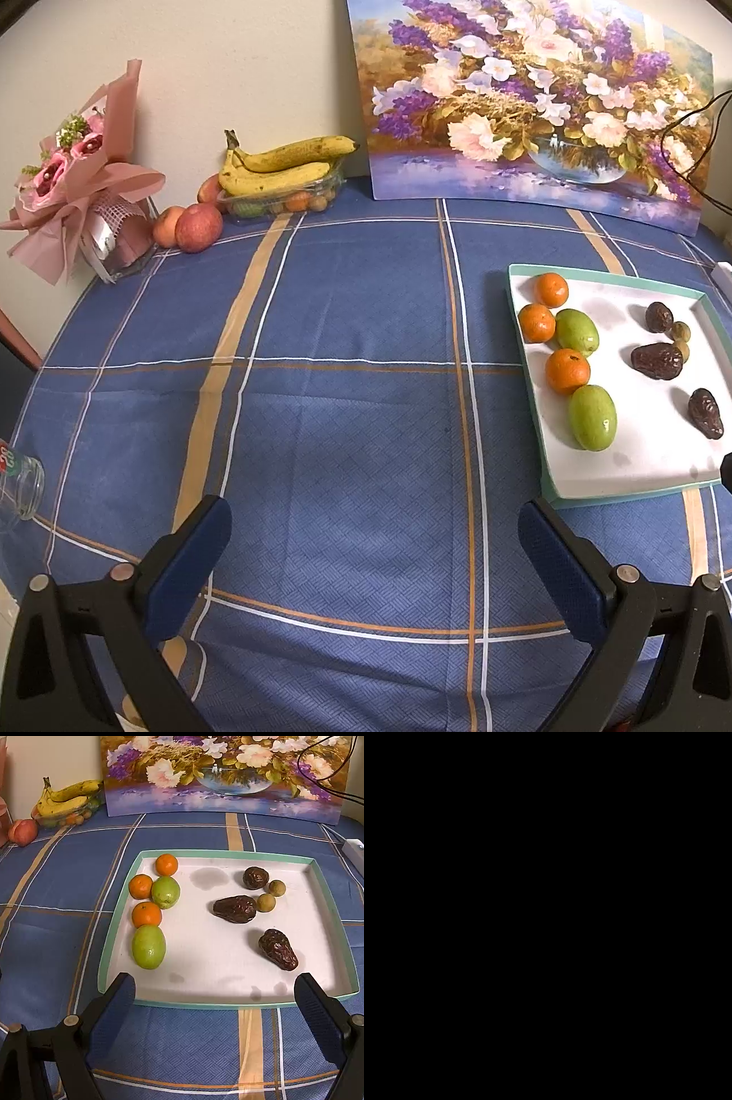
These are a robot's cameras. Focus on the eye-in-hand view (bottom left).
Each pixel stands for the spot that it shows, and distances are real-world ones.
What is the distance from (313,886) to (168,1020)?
296 millimetres

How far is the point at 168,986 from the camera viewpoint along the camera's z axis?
24.2cm

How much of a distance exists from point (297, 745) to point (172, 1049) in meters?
0.592

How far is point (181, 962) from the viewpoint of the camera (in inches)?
10.13

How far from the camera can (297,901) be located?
0.967 feet

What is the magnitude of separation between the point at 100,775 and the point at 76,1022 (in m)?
0.635

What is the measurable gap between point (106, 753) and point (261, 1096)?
66.7 centimetres

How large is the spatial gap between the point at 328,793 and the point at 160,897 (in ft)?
1.549

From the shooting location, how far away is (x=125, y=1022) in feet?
0.723

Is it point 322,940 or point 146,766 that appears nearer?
point 322,940

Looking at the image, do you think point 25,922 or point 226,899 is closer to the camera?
point 226,899

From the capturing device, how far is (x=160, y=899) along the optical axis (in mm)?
284

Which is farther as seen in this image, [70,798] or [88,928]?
[70,798]

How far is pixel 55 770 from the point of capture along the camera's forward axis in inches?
18.12

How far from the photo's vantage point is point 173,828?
1.403 feet

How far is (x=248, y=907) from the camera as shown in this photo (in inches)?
10.16

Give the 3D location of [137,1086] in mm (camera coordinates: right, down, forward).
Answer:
(-55, 174, 176)

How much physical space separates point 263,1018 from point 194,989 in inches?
3.35

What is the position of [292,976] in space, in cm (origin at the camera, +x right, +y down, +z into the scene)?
(13.1, 7.2, 23.1)

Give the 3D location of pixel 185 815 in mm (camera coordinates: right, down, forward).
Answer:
(3, -233, 462)

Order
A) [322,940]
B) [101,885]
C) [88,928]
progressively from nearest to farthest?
1. [322,940]
2. [88,928]
3. [101,885]

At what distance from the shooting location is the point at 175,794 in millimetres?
449

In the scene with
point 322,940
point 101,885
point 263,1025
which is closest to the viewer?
point 263,1025
